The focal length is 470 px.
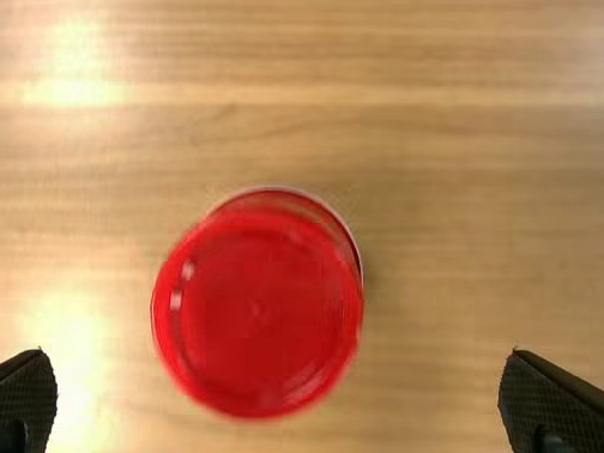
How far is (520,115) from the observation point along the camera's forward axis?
25.3cm

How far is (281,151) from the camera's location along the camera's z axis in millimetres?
250

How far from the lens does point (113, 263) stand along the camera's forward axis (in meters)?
0.247

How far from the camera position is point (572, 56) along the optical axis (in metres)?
0.254

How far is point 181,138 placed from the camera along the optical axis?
248mm

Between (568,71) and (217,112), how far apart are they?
191 millimetres

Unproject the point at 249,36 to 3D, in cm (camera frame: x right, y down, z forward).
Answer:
(-2.9, -10.5, 25.0)

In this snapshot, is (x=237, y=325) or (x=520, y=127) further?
(x=520, y=127)

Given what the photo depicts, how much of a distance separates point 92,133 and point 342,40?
14.6cm

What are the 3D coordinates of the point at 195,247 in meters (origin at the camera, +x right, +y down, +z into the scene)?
(-0.031, 0.006, 0.133)

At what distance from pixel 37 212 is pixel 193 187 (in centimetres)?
8.7

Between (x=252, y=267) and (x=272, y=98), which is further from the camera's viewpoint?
(x=272, y=98)

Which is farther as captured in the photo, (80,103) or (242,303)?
(80,103)

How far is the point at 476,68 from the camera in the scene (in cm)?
25.3

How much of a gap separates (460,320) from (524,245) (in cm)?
5.2

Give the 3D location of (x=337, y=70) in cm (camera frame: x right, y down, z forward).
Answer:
(1.9, -8.5, 25.1)

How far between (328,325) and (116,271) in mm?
155

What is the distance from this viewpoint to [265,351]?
0.133 meters

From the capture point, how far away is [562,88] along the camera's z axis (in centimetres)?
25.4

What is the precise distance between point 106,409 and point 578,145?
0.949 ft

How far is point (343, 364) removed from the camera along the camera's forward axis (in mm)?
137
